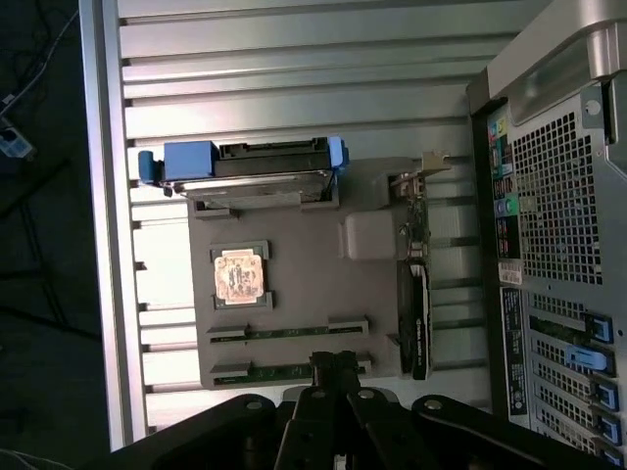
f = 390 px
Depth of the holder at column 303, row 283 from the viewer?
A) 0.801m
B) 0.363m
C) 0.539m
B
In this picture, how far from the camera is point column 302, row 65?
A) 0.376m
B) 3.383m
C) 1.626m
D) 0.781m
A
Estimate the true distance between the holder at column 303, row 283 and point column 401, row 343.
A) 0.197m
B) 0.103m
B
How far away from the viewer does point column 74, row 178 sit?
A) 1.189m
B) 1.806m
A
From the camera's viewpoint, is point column 128, row 68 closer in than point column 83, row 117?
A) Yes
B) No
A
which is nearer, point column 48, row 400 or point column 448, row 269
A) point column 448, row 269
B) point column 48, row 400
A
